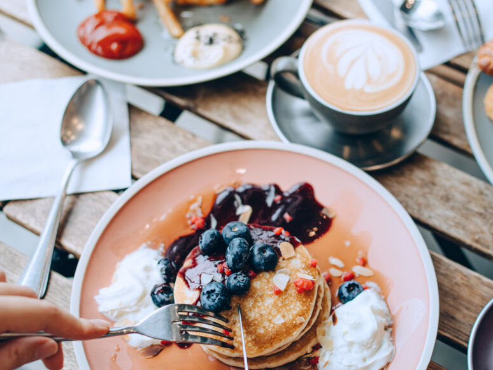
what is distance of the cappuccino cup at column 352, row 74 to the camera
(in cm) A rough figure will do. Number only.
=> 40
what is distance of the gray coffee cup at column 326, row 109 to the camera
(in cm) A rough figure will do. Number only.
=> 39
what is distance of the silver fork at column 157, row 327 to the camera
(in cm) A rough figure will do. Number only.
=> 32
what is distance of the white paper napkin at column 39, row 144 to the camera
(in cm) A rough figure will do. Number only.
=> 43
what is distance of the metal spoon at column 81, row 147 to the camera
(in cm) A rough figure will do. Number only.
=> 43
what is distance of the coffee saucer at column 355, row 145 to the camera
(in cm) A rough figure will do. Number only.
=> 43
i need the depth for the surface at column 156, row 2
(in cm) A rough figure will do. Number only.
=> 49
